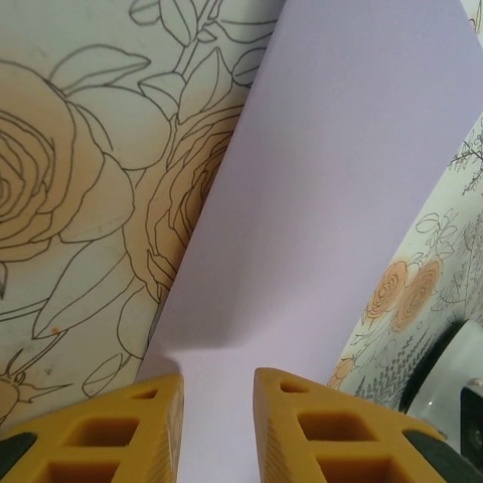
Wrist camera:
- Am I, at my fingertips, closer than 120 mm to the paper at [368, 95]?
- Yes
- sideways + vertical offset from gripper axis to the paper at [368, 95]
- Right 34 mm, then up 63 mm
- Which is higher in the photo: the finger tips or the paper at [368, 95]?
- The paper at [368, 95]
